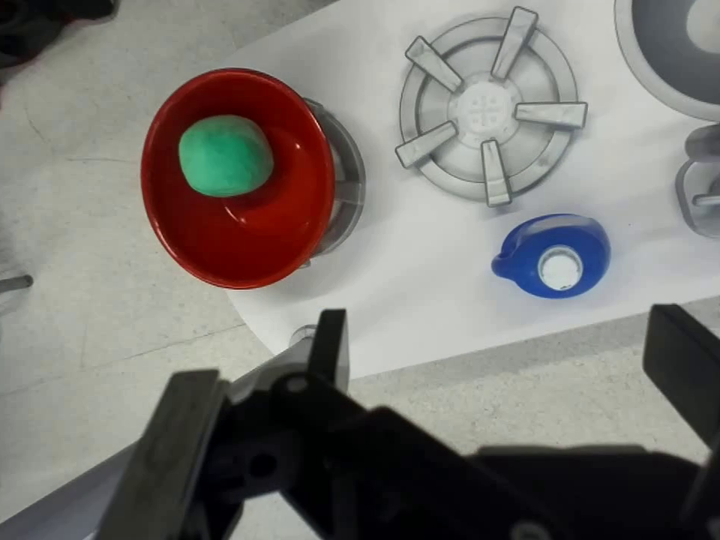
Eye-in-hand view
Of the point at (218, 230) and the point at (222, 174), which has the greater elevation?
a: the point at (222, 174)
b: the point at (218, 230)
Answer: a: the point at (222, 174)
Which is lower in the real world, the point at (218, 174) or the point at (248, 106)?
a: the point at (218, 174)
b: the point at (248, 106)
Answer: b: the point at (248, 106)
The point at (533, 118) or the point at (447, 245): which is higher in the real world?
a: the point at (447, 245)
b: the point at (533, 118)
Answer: b: the point at (533, 118)
